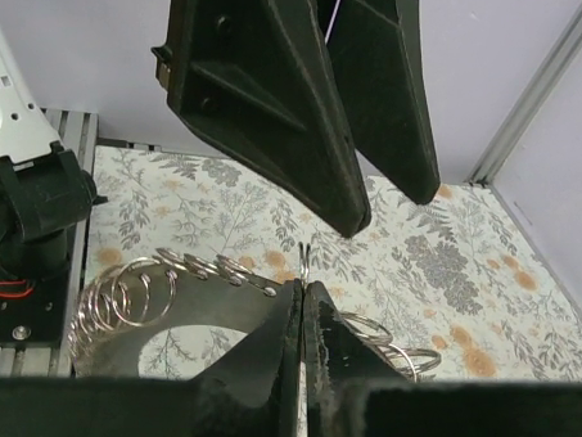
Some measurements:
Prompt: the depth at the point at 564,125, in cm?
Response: About 84.1 centimeters.

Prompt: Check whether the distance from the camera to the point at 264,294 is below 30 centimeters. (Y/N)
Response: Y.

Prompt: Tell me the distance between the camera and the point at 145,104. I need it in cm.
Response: About 77.4 centimeters.

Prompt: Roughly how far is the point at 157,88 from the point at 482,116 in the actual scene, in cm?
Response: About 57.6 centimeters.

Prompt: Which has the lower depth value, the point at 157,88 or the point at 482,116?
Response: The point at 157,88.

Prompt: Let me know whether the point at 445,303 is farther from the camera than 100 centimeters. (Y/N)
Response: N.

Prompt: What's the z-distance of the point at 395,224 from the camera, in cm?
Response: About 78.5 centimeters.

